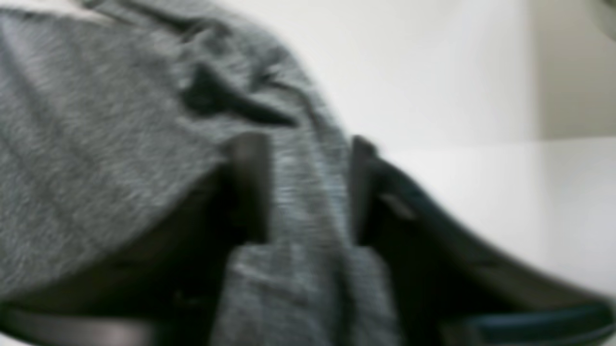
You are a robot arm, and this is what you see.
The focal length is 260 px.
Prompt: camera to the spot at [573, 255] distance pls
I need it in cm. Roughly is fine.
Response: 14 cm

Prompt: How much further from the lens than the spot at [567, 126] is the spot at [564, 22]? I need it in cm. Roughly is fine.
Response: 4 cm

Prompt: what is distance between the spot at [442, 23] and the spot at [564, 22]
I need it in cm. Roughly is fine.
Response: 11 cm

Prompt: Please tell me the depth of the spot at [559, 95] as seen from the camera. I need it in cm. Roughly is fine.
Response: 19 cm

